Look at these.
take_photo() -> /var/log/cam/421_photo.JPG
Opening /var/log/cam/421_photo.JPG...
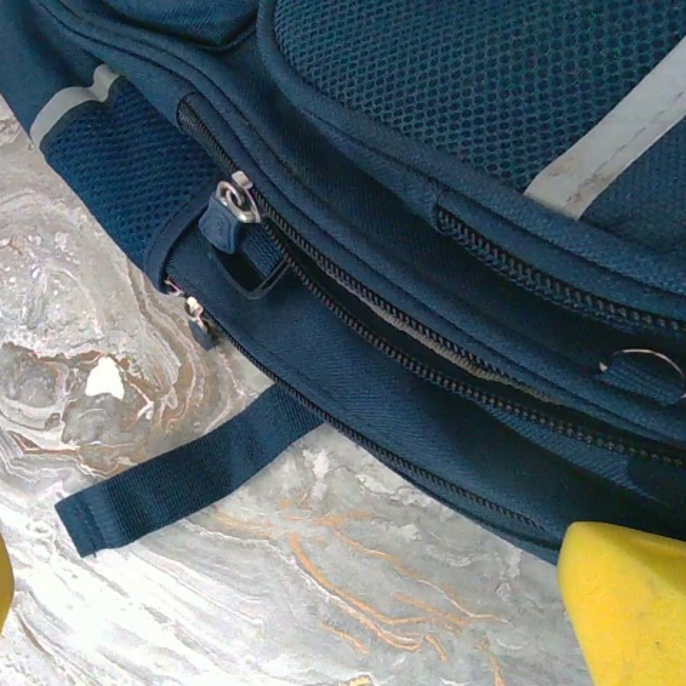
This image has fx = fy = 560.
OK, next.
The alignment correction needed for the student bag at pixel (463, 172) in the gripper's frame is 30 millimetres right and 58 millimetres up.
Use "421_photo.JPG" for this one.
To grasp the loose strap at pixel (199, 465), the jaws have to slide left.
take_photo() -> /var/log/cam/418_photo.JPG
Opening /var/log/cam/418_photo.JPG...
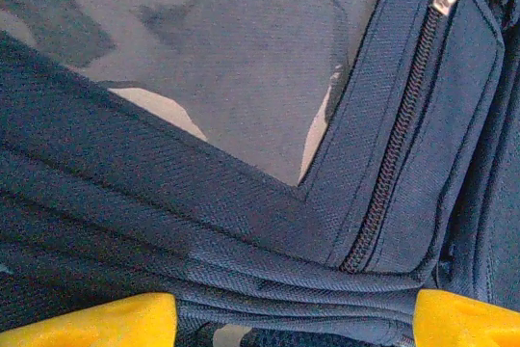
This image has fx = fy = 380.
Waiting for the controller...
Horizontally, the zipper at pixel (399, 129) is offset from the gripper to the right.
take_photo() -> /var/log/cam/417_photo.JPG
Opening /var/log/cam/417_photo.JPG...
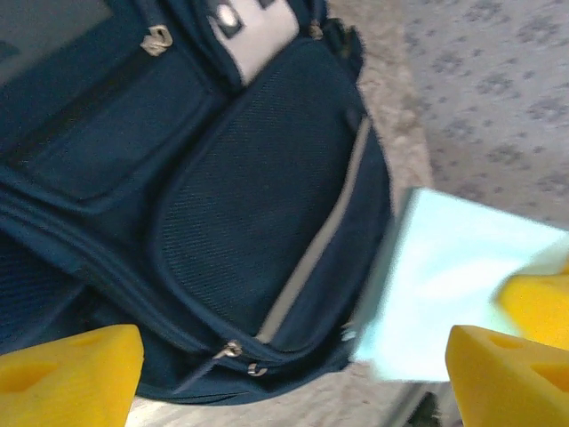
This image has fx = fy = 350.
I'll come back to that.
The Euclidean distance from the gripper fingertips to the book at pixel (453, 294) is 79 millimetres.
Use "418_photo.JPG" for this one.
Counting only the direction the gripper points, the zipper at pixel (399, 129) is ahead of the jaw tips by 51 millimetres.
